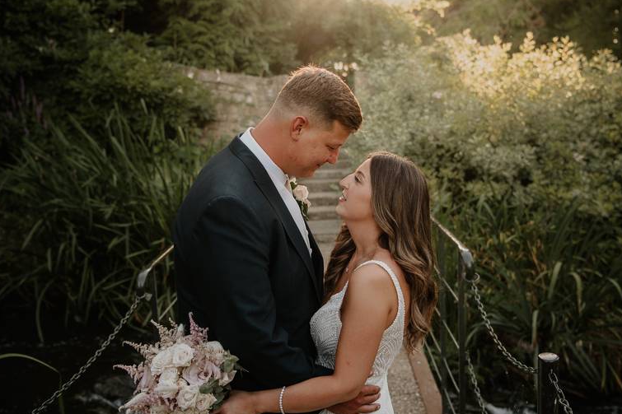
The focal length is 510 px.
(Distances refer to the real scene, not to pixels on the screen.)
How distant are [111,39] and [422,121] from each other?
18.0ft

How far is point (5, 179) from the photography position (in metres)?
5.82

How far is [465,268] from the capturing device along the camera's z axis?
2.54 metres

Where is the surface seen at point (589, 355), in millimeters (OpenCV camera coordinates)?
(2568, 1367, 4640)

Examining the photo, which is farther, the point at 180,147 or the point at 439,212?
the point at 180,147

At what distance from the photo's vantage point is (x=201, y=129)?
881 centimetres

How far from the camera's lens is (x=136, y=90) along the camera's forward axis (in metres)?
7.65

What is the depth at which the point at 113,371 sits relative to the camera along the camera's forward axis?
5154 mm

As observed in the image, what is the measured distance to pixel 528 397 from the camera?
14.9 feet

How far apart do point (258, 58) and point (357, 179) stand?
9385mm

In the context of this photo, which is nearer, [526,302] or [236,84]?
[526,302]

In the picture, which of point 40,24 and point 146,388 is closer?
point 146,388

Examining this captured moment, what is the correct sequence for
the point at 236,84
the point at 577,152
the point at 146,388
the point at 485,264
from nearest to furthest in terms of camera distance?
the point at 146,388
the point at 485,264
the point at 577,152
the point at 236,84

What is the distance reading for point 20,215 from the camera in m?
6.43

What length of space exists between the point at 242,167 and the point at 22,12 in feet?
26.4

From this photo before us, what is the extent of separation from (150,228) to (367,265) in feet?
13.3

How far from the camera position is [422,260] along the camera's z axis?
1.96 meters

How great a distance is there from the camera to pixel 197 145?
23.5ft

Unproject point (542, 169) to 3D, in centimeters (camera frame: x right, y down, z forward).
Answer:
(285, -46, 622)

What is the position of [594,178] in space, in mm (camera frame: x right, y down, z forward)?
(3328, -338, 5913)

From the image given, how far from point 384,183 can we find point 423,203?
7.0 inches

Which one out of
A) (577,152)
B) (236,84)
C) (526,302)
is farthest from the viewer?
(236,84)

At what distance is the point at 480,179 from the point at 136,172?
4.23 metres
